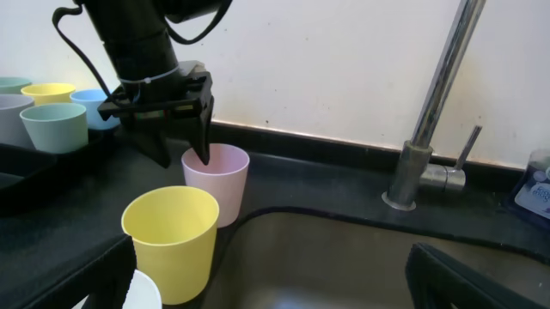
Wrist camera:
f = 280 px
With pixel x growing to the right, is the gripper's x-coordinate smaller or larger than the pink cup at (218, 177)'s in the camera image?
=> larger
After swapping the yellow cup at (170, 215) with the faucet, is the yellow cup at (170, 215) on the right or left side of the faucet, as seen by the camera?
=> right
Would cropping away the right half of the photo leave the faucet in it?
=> no
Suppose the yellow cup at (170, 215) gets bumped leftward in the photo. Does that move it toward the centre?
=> no
